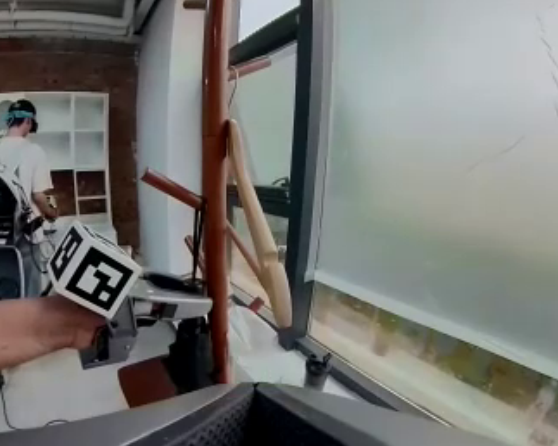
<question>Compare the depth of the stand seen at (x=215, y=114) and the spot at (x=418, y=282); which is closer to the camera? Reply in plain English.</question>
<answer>Should be the stand seen at (x=215, y=114).</answer>
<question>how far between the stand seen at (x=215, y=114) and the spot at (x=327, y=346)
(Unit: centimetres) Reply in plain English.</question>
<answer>approx 118.2 cm</answer>
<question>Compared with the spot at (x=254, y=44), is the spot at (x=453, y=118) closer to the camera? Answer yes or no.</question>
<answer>yes</answer>
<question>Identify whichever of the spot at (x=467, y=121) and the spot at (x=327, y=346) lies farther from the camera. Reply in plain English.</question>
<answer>I think the spot at (x=327, y=346).</answer>
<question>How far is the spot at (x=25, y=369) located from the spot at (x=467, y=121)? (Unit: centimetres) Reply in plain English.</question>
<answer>Close to 259.9 cm.</answer>
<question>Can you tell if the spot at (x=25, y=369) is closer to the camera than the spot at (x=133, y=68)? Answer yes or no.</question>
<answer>yes</answer>
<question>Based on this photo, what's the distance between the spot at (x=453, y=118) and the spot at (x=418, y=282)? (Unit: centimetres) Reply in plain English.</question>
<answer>Best guess: 53.3 cm.</answer>
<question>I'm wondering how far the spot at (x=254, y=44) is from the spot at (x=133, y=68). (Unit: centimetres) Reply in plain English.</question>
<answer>They're about 172.6 cm apart.</answer>
